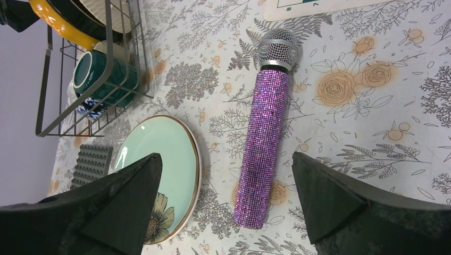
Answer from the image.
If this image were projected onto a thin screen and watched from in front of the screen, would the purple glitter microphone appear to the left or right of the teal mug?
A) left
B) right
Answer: B
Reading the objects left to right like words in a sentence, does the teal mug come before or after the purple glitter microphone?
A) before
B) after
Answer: A
